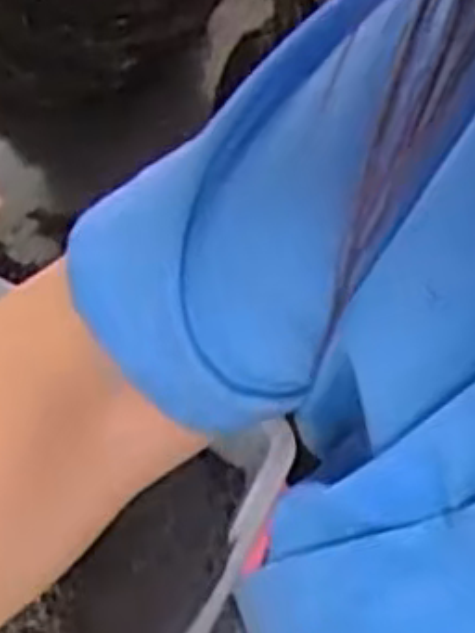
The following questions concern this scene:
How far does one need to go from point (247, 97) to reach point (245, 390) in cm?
8.6

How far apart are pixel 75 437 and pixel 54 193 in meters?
0.71

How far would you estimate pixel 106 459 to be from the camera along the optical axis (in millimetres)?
368

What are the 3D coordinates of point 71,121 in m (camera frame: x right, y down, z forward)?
(-0.149, -0.175, 1.048)

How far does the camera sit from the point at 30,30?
0.98 m

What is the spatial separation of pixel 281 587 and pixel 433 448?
0.07 m

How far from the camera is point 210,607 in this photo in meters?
0.75

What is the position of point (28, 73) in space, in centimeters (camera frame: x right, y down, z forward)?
(-18.3, -21.3, 102.1)

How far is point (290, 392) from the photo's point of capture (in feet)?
1.16

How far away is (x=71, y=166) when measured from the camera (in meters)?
1.07

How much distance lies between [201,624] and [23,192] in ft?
1.47

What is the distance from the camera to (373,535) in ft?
1.03

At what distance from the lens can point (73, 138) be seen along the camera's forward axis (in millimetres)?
1062

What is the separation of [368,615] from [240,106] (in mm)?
142

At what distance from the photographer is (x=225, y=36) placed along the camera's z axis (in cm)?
110.7

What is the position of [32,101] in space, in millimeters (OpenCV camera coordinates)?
(-183, -192, 1038)

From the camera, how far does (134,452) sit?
373 millimetres
